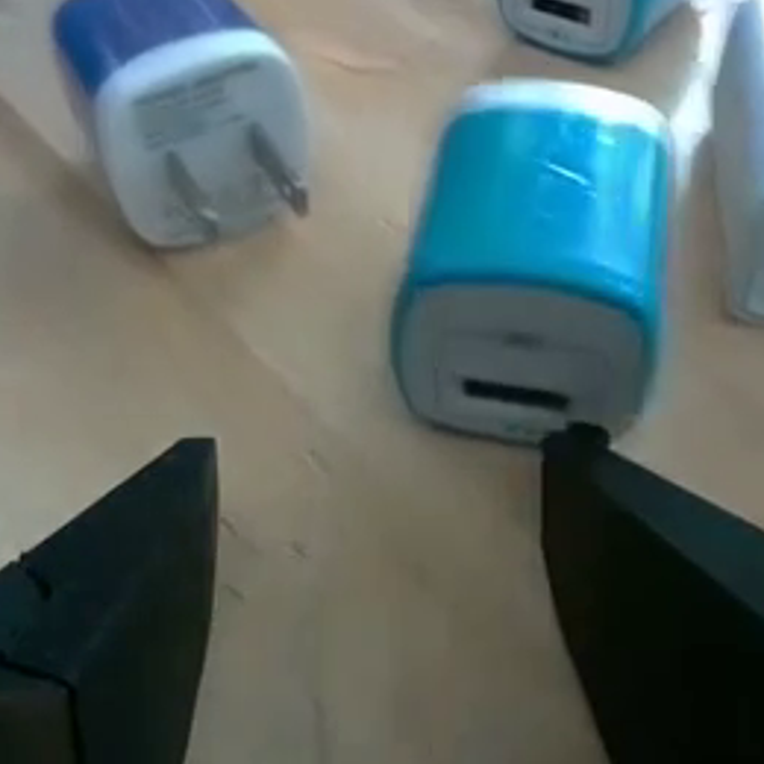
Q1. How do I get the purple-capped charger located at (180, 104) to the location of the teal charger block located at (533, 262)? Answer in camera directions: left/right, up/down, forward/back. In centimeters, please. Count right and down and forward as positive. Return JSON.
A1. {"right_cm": 4.0, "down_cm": 2.4, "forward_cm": -3.2}

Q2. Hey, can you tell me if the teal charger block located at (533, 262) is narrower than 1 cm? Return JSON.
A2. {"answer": false}

